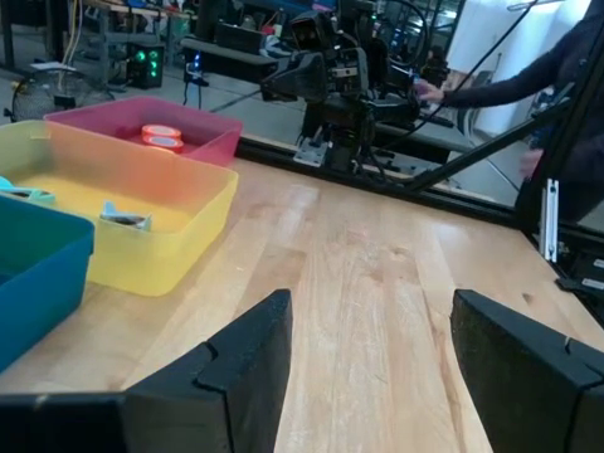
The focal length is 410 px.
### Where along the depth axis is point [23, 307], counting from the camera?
approx. 26 centimeters

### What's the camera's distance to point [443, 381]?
approx. 33 centimeters

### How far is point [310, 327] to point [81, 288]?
approx. 19 centimeters

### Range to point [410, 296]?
approx. 45 centimeters

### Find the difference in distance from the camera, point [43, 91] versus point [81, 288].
approx. 205 centimeters

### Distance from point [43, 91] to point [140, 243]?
approx. 255 centimeters

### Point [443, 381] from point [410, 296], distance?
approx. 12 centimeters

